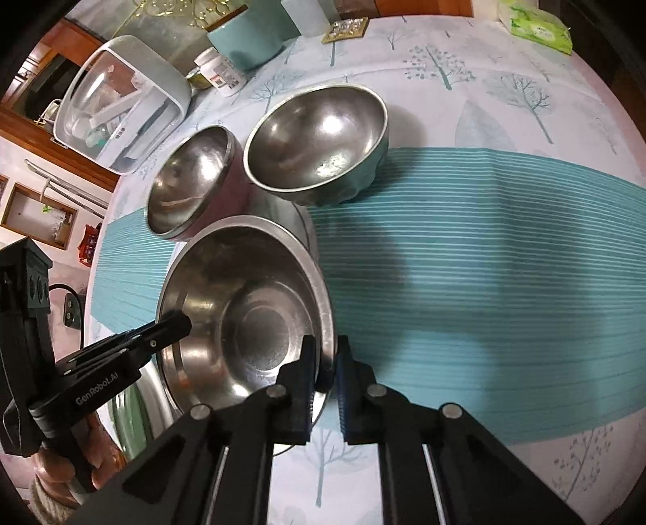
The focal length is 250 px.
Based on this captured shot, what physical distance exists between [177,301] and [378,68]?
33.3 centimetres

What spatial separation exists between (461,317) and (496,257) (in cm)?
5.0

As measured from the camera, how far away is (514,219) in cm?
13.8

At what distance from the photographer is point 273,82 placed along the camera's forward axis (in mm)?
281

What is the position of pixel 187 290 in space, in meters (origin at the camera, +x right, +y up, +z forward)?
(-0.107, -0.009, 0.172)

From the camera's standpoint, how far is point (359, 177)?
143mm

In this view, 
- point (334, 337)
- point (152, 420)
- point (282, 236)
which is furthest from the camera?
point (152, 420)

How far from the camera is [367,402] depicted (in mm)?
75

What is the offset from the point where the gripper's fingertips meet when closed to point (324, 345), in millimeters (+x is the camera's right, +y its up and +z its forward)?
(-1, 6, -22)

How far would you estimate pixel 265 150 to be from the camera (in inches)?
6.90

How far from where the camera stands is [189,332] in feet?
0.551

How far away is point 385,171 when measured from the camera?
18.4cm

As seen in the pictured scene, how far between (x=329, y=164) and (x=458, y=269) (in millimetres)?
120

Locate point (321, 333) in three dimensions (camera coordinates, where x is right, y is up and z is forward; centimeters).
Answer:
(-0.1, -2.5, 10.9)

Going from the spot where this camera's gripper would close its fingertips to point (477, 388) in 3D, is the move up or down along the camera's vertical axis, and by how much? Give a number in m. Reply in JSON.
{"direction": "down", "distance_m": 0.036}

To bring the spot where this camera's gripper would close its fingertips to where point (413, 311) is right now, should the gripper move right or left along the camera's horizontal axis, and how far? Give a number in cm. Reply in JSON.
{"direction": "right", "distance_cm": 5.8}

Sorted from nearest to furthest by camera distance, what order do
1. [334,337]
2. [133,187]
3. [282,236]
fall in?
[334,337] < [282,236] < [133,187]

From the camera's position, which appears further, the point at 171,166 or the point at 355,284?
the point at 171,166

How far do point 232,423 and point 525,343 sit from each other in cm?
17.3

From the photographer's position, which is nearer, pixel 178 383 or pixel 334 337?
pixel 334 337

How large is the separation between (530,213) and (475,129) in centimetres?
9.0

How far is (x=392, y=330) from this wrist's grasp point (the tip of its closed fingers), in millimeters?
53

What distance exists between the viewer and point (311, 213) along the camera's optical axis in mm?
201

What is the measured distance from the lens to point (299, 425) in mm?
67

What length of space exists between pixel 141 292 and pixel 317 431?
0.987 feet

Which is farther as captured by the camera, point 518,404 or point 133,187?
point 133,187

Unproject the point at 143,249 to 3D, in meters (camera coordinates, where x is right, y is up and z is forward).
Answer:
(-0.278, 0.044, 0.305)
